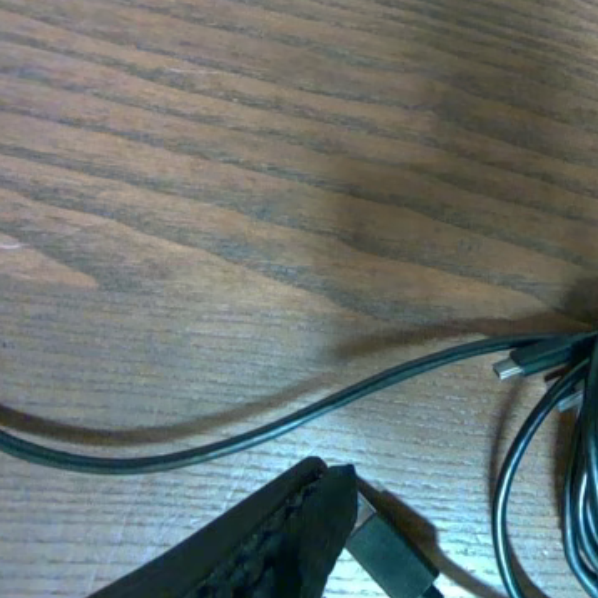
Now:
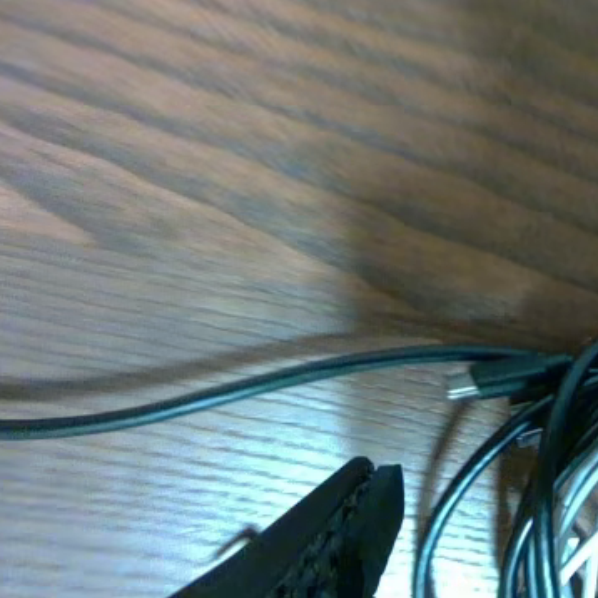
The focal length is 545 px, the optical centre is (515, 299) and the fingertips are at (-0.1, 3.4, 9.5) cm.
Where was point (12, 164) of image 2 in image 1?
[32, 229]
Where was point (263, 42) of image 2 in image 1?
[232, 114]
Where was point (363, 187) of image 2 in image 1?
[322, 223]
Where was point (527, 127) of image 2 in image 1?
[452, 163]
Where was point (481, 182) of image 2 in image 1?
[420, 210]
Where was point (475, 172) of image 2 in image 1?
[413, 203]
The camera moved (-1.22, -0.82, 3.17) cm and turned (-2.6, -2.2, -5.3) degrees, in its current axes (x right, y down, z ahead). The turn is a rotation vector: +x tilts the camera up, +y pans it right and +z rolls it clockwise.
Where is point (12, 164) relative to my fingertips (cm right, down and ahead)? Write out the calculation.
In image 1: (32, 229)
Lens distortion: small
Corrected for the turn = (32, 229) rotated by (2.6, 2.2, 5.3) degrees = (74, 164)
Parallax in x = 74 - 12 = 62 px
Pixels from centre = 74 - 515 = -441 px
Depth = (focal length · move right - pixels from centre · move ahead) / parallax = (545 · (-1.22) - (-441) · 3.17) / 62 = (-664.9 - (-1397.97)) / 62 = 733.07 / 62 = 11.8 cm
Right of the camera = (x - centre x) · depth / focal length = (12 - 515) · 11.8 / 545 = -10.9 cm
Down from the camera = (y - centre y) · depth / focal length = (164 - 299) · 11.8 / 545 = -2.9 cm
From the fingertips = (right, down, depth) - fingertips = (-10.9, -2.9, 11.8) - (-0.1, 3.4, 9.5) = (-10.8, -6.3, 2.3) cm
If I closed now, would that point be between the fingertips? no
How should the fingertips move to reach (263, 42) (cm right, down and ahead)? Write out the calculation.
In image 1: (232, 114)
Lens distortion: small
Corrected for the turn = (232, 114) rotated by (2.6, 2.2, 5.3) degrees = (273, 65)
Parallax in y = 65 - 42 = 23 px
Pixels from centre = 65 - 299 = -234 px
Depth = (focal length · move down - pixels from centre · move ahead) / parallax = (545 · (-0.82) - (-234) · 3.17) / 23 = (-446.9 - (-741.78)) / 23 = 294.88 / 23 = 12.8 cm
Right of the camera = (x - centre x) · depth / focal length = (263 - 515) · 12.8 / 545 = -5.9 cm
Down from the camera = (y - centre y) · depth / focal length = (42 - 299) · 12.8 / 545 = -6.0 cm
From the fingertips = (right, down, depth) - fingertips = (-5.9, -6.0, 12.8) - (-0.1, 3.4, 9.5) = (-5.8, -9.4, 3.3) cm
If I closed now, would that point be between the fingertips? no
